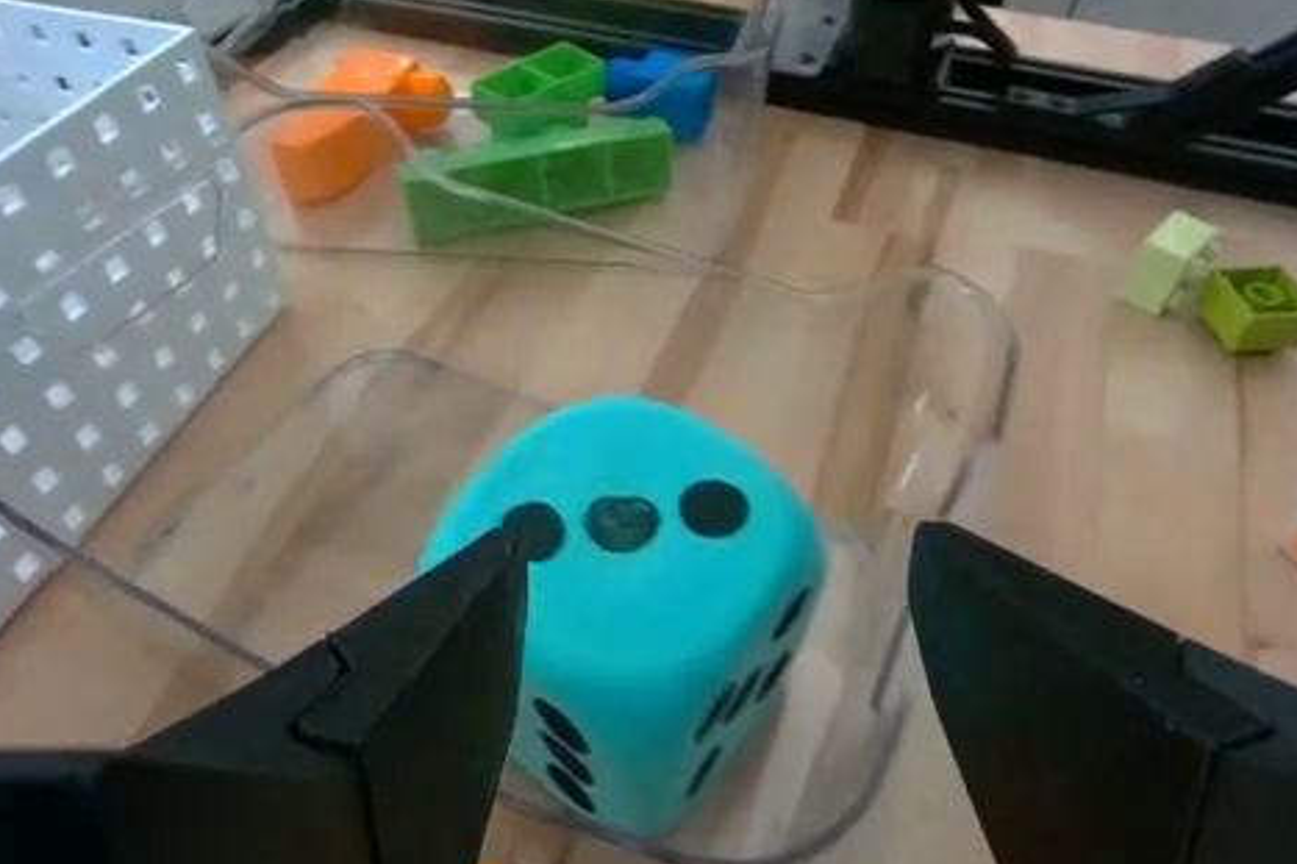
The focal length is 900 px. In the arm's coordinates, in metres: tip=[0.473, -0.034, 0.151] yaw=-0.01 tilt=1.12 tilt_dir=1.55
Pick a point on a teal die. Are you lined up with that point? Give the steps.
Teal die: at (623, 601)
Spot straight below the gripper: below the image
Error right in the image ≈ -0.013 m
Error up in the image ≈ 0.044 m
Image right, in the arm's axes = (cos(yaw), sin(yaw)) = (cos(-0.01), sin(-0.01)) = (1.000, -0.010)
Image up, in the arm's axes = (-sin(yaw), cos(yaw)) = (0.010, 1.000)
Move = error right × image right + error up × image up = -0.013 × (1.000, -0.010) + 0.044 × (0.010, 1.000) = (-0.013, 0.044) m
Goal = tip + move = (0.473, -0.034) + (-0.013, 0.044) = (0.460, 0.010) m
Length of the move = √((-0.013)² + 0.044²) = 0.046 m
Lined up (within 0.02 m)? 0.046 ≥ 0.02, so no
